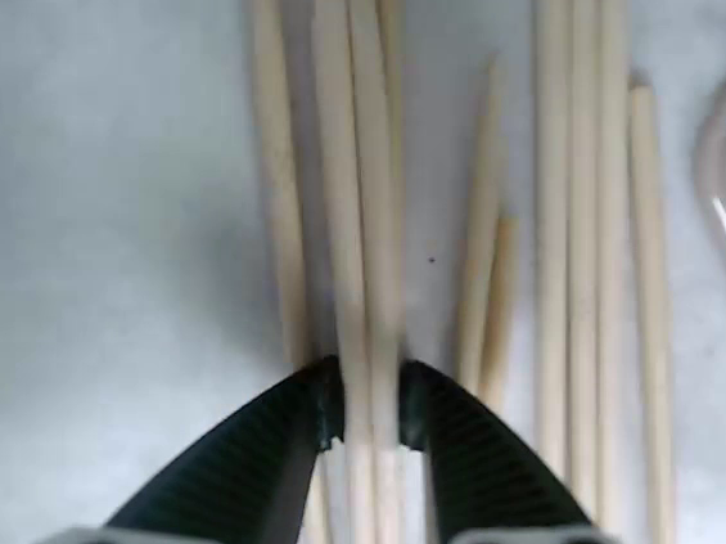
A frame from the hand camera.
**depth from camera for the surface at column 235, row 59
Give it in metres. Just the number.**
0.117

**Compute the depth of the surface at column 541, row 238 in camera coordinates. Give it in metres. Just the number.**
0.132

**Estimate depth: the surface at column 458, row 189. Give it in metres. Just the number.**
0.130

**What's the z-distance of the surface at column 143, row 226 from the camera, in metres? Just the number.**
0.124

**Give the depth of the surface at column 662, row 224 relative to the camera. Give it in metres. Just the number.**
0.129

**How far away from the viewer does the surface at column 706, row 174 sit, in metres? Just the number.**
0.126

**Tell me how far into the scene the surface at column 181, row 68 sits, measured from the camera. Give it in metres. Just the number.**
0.116

